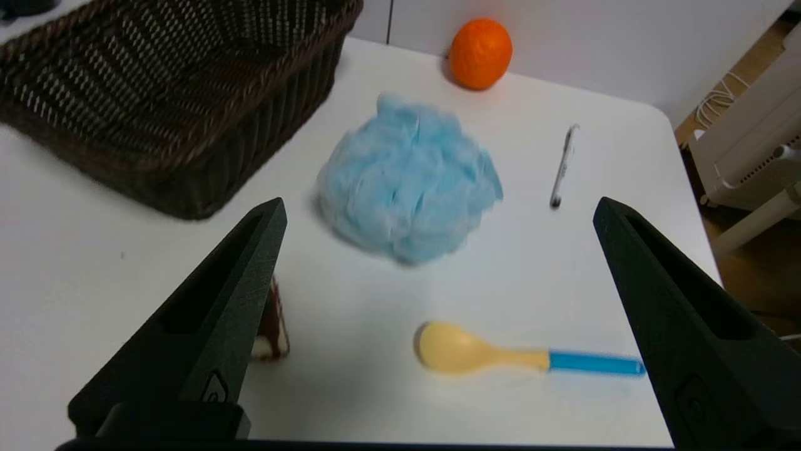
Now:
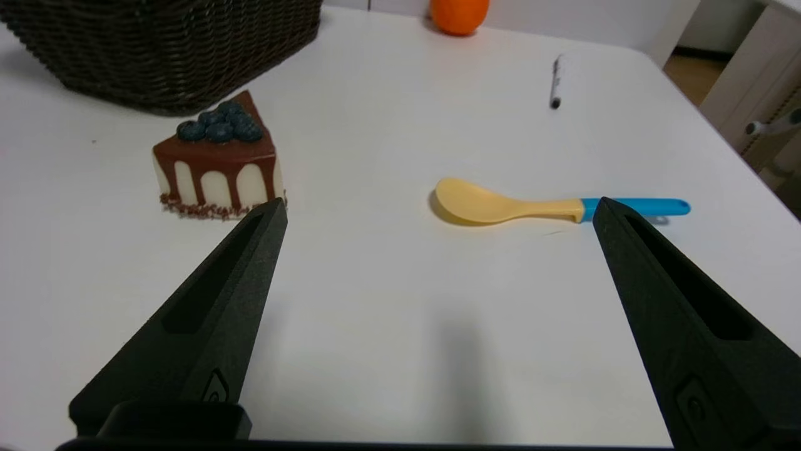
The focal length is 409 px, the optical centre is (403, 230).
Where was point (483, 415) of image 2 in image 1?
out of view
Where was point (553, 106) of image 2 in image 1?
[553, 206]
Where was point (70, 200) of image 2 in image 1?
[105, 333]
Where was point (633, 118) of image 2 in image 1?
hidden
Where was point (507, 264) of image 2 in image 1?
[472, 420]
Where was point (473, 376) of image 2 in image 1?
out of view
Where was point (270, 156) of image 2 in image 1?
[275, 331]
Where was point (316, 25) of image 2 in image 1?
[331, 83]
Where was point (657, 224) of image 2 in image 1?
[617, 371]
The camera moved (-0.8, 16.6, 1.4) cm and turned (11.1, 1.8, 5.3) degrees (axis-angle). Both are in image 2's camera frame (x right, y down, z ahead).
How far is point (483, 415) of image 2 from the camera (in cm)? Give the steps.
Match in image 1: out of view, so can't triangulate
Estimated depth ~ 18.4 cm
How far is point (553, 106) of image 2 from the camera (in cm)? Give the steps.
Match in image 1: (553, 206)
Lens distortion: small
Without the rotation = (553, 206) rotated by (-11.1, -1.8, -5.3) degrees = (540, 272)
Parallax in y = 272 - 106 = 166 px
Pixels from centre = 272 - 230 = 42 px
Depth = (focal length * move down - pixels from centre * move ahead) / parallax = (409 * 16.6 - 42 * 1.4) / 166 = (6789.4 - 58.8) / 166 = 6730.6 / 166 = 40.5 cm
